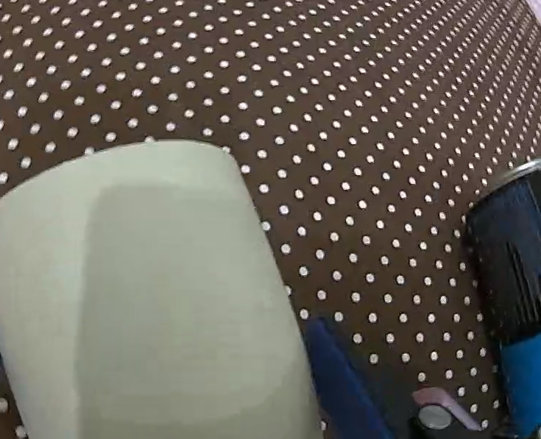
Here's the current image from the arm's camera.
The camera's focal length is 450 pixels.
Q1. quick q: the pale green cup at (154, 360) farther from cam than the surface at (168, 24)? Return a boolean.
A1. False

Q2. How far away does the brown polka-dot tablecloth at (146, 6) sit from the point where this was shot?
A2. ~8 inches.

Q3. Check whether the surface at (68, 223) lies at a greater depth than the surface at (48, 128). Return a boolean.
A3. False

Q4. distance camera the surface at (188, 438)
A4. ~3 inches.

